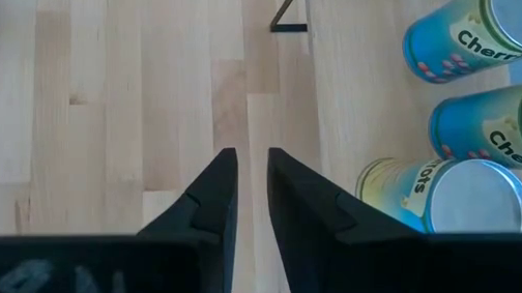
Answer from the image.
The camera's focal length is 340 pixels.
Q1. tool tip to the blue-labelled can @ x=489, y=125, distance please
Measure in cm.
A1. ~24.1 cm

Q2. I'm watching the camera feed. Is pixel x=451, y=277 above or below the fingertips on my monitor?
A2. below

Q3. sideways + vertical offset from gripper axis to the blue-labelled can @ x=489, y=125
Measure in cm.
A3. right 19.3 cm and down 4.3 cm

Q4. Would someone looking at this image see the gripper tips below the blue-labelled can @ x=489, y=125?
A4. yes

